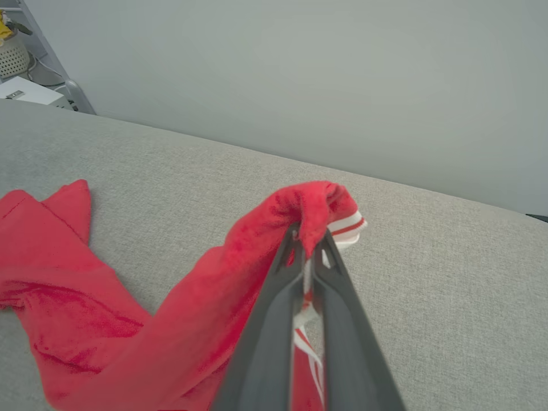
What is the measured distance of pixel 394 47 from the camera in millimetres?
387

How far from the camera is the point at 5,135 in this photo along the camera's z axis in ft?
1.382

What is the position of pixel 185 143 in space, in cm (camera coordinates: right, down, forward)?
(-12.7, -9.0, 42.0)

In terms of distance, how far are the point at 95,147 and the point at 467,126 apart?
1.842 feet

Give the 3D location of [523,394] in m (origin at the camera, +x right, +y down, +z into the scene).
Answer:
(0.204, 0.156, 0.206)

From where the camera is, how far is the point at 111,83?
0.700 metres

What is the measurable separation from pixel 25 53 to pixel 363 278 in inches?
69.80

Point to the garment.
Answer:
[206, 302]

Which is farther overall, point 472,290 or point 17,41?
point 17,41

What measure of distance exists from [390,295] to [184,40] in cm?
54.1

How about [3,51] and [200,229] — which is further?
[3,51]

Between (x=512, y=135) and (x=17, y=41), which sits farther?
(x=17, y=41)

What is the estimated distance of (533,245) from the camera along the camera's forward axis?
0.971ft

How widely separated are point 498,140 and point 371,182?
0.250m

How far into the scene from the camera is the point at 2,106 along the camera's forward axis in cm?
48.4

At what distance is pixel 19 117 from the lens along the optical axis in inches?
18.06

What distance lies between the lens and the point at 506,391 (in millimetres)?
208

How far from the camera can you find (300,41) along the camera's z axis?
435 millimetres
